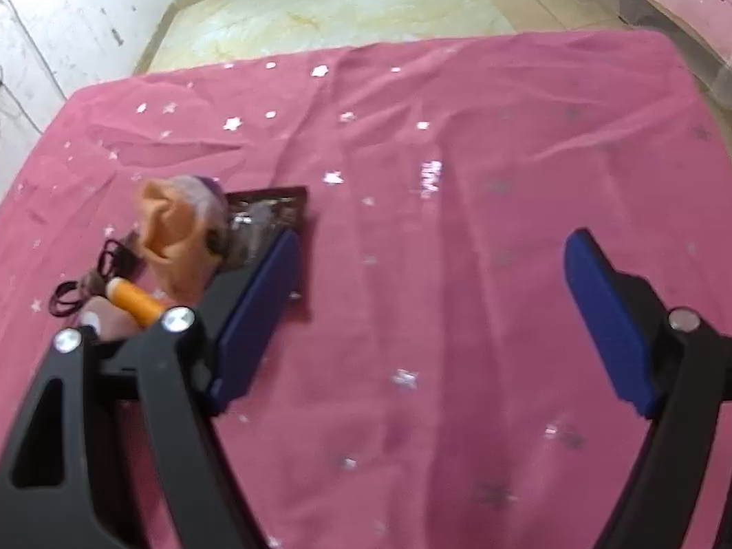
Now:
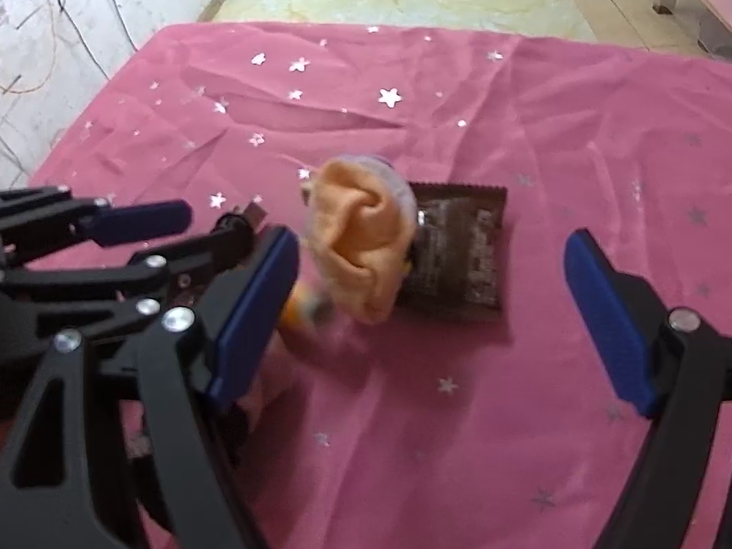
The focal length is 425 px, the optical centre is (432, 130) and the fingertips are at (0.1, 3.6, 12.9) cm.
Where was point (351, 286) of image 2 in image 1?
[161, 274]
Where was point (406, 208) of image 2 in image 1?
[202, 209]
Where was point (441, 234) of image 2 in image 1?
[247, 231]
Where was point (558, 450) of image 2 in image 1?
[355, 415]
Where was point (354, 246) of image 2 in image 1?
[162, 243]
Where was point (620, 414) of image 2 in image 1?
[406, 383]
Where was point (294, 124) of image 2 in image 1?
[163, 160]
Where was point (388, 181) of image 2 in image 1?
[191, 191]
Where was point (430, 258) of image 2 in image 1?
[236, 251]
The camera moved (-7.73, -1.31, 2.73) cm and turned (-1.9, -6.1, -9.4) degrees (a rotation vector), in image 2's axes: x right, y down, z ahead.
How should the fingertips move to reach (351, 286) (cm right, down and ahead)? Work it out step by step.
In image 1: (161, 274)
Lens distortion: too large to triangulate
Depth: about 12.8 cm
Right of the camera: about -2.6 cm
Down from the camera: about 5.0 cm
Offset = (right, down, depth) - fingertips = (-2.6, 5.0, 12.8) - (0.1, 3.6, 12.9) = (-2.7, 1.4, -0.1) cm
Would closing now pinch that exact spot? maybe
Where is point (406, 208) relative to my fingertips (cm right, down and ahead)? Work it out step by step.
In image 1: (202, 209)
Lens distortion: too large to triangulate
Depth: about 14.6 cm
Right of the camera = (x - centre x) * depth / focal length = (406 - 432) * 14.6 / 425 = -0.9 cm
Down from the camera = (y - centre y) * depth / focal length = (208 - 130) * 14.6 / 425 = 2.7 cm
Offset = (right, down, depth) - fingertips = (-0.9, 2.7, 14.6) - (0.1, 3.6, 12.9) = (-1.0, -0.9, 1.7) cm
Would closing now pinch that exact spot? no
